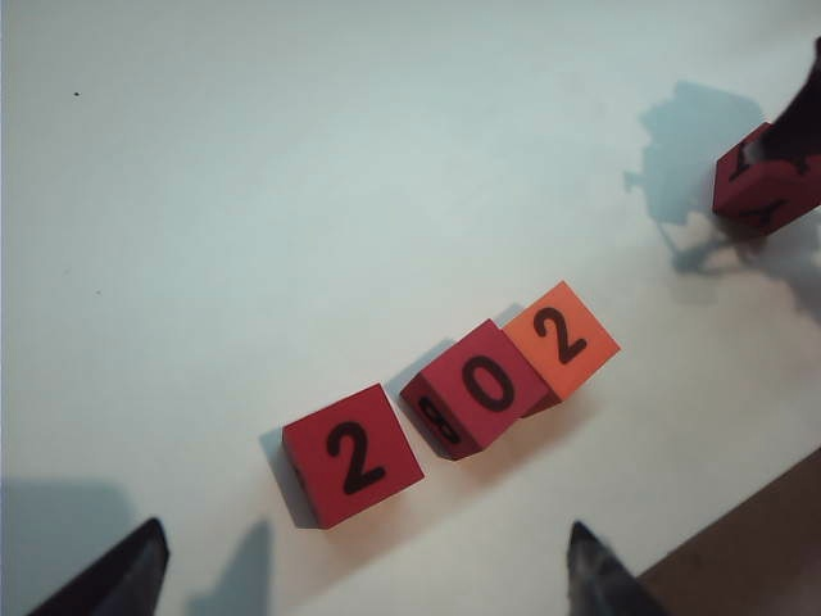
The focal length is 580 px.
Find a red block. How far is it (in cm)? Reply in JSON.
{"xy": [349, 452], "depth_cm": 27.1}
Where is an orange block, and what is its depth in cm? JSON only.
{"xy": [557, 334], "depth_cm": 31.3}
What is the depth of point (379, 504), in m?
0.315
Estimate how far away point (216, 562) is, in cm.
28.8
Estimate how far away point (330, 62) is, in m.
0.410
